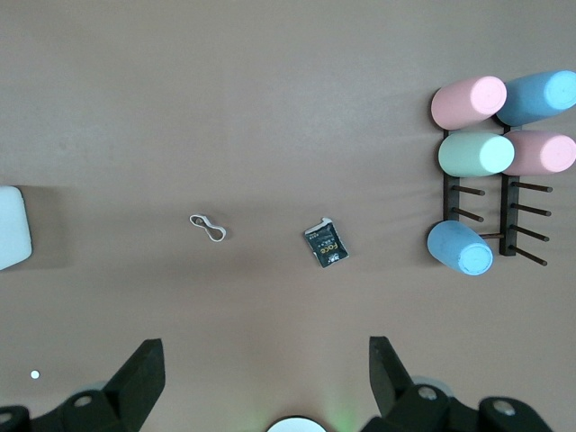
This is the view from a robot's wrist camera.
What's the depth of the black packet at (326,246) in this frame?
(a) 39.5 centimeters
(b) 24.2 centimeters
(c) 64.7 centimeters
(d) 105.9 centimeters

(c) 64.7 centimeters

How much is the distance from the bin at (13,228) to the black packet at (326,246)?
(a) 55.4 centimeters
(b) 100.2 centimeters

(a) 55.4 centimeters

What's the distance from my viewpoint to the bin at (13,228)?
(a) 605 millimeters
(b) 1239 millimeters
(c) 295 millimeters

(a) 605 millimeters

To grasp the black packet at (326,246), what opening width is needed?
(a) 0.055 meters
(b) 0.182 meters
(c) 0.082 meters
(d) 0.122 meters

(a) 0.055 meters

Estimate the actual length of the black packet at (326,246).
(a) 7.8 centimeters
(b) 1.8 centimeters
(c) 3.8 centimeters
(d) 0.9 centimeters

(a) 7.8 centimeters

